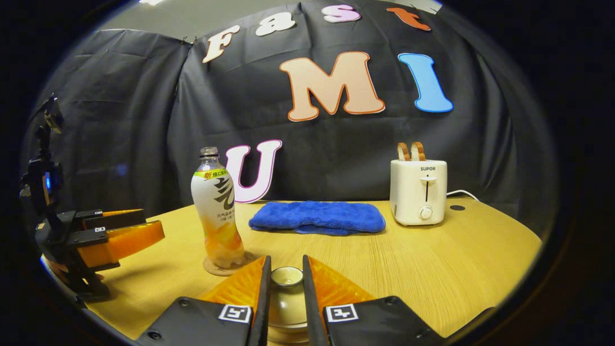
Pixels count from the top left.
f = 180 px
Of the two, the toaster at <418, 192> and the point at <310, 253>, which is closest to the camera?
=> point at <310, 253>
Find how much deeper the point at <340, 66> is than the blue towel at <317, 216> in this image. Measure in cm. A rough figure will do. Just the number.
=> 17
The point at <260, 144> and the point at <431, 195>: which of them is farther from the lens?
=> point at <260, 144>
Where along the depth axis is the point at <415, 105>, counting from the camera? Measure in cm. A rough figure will do. Just the number.
=> 56
What distance is the point at <308, 177> from the camera at? Measure in cm. A rough figure will do. Just the number.
=> 75
Give me the depth of the point at <300, 46>. Measure in cm. A rough figure will do. Just the number.
=> 63
Report the point-to-point distance between the blue towel at <317, 216> and the toaster at <418, 192>. Measure in cm. A rough figure will do. Just the number.
=> 26
I want to know how far the point at <340, 66> is from the point at <415, 105>. Measure in cm. A rough figure will do. Just the number.
=> 34
